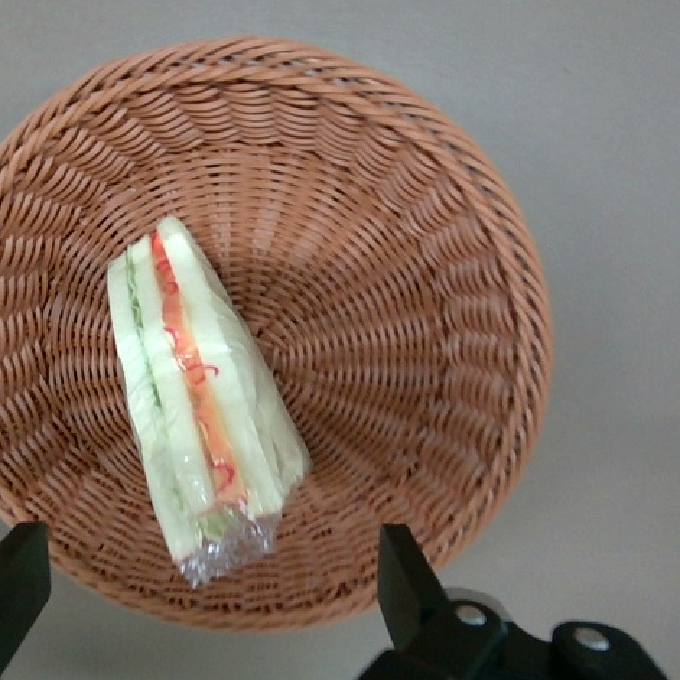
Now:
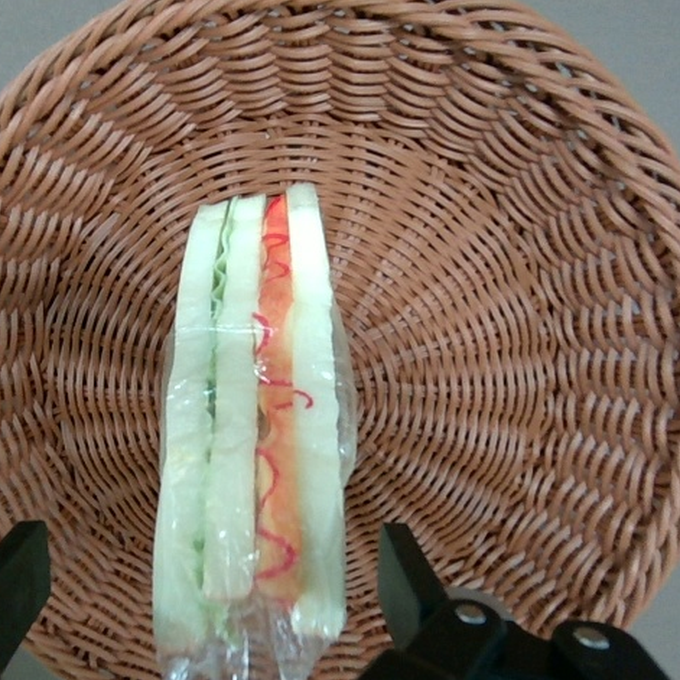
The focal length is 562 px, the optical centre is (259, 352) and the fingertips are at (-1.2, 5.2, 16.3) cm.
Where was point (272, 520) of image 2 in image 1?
[213, 456]
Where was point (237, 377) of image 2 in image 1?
[167, 374]
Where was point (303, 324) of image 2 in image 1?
[196, 319]
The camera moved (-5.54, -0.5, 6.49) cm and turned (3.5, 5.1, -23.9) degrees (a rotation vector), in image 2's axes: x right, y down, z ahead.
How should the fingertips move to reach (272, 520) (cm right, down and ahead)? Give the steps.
Match in image 1: (213, 456)
Lens distortion: small
Corrected for the turn = (213, 456) rotated by (-3.5, -5.1, 23.9) degrees = (116, 454)
Shift in x = 116 - 272 = -156 px
Pixels from centre = 116 - 259 = -143 px
Depth = (focal length × move right - pixels from centre × move ahead) / shift = (562 × (-5.54) - (-143) × 6.49) / (-156) = (-3113.48 - (-928.07)) / (-156) = -2185.41 / (-156) = 14.0 cm
Right of the camera = (x - centre x) × depth / focal length = (272 - 259) × 14.0 / 562 = 0.3 cm
Down from the camera = (y - centre y) × depth / focal length = (520 - 352) × 14.0 / 562 = 4.2 cm
From the fingertips = (right, down, depth) - fingertips = (0.3, 4.2, 14.0) - (-1.2, 5.2, 16.3) = (1.5, -1.0, -2.3) cm
Between the fingers? maybe
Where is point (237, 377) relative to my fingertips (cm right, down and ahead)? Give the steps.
Match in image 1: (167, 374)
Lens distortion: small
Corrected for the turn = (167, 374) rotated by (-3.5, -5.1, 23.9) degrees = (108, 358)
Shift in x = 108 - 237 = -129 px
Pixels from centre = 108 - 259 = -151 px
Depth = (focal length × move right - pixels from centre × move ahead) / shift = (562 × (-5.54) - (-151) × 6.49) / (-129) = (-3113.48 - (-979.99)) / (-129) = -2133.49 / (-129) = 16.5 cm
Right of the camera = (x - centre x) × depth / focal length = (237 - 259) × 16.5 / 562 = -0.6 cm
Down from the camera = (y - centre y) × depth / focal length = (377 - 352) × 16.5 / 562 = 0.7 cm
From the fingertips = (right, down, depth) - fingertips = (-0.6, 0.7, 16.5) - (-1.2, 5.2, 16.3) = (0.6, -4.5, 0.2) cm
Between the fingers? no
